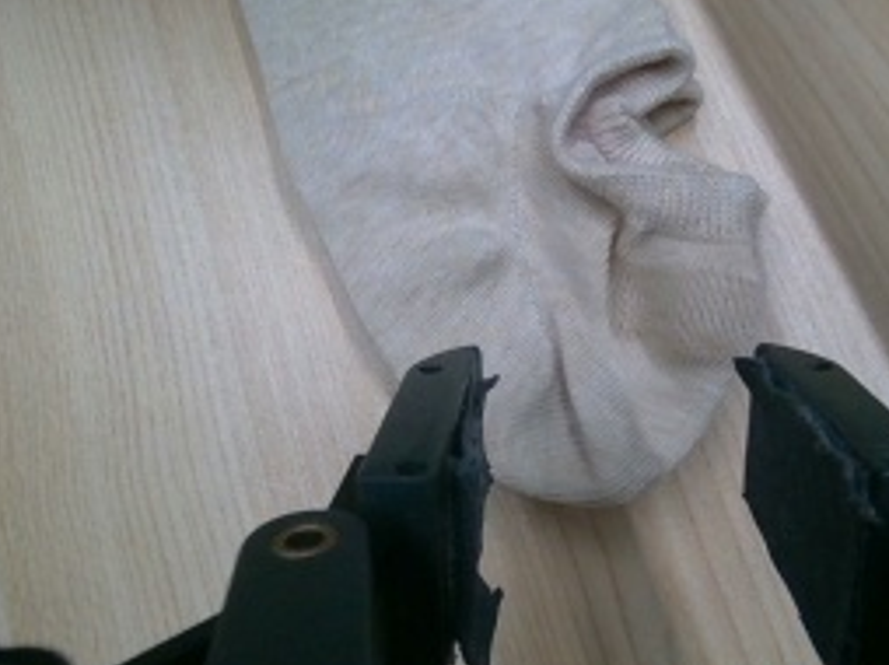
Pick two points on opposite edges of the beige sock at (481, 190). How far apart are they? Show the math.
Actual span ≈ 8.4 cm
Opposite edges: (334, 264), (694, 84)
Span in pixels = √((694 − 334)² + (264 − 84)²) = 402 px
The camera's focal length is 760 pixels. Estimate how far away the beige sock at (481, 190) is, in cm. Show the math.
Distance from the camera = focal length × actual span / span in pixels = 760 × 8.4 / 402 = 15.9 cm
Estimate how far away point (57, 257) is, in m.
0.16
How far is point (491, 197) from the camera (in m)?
0.16
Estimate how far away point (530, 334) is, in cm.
14.8
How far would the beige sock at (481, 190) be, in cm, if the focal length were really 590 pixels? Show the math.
Distance from the camera = focal length × actual span / span in pixels = 590 × 8.4 / 402 = 12.3 cm
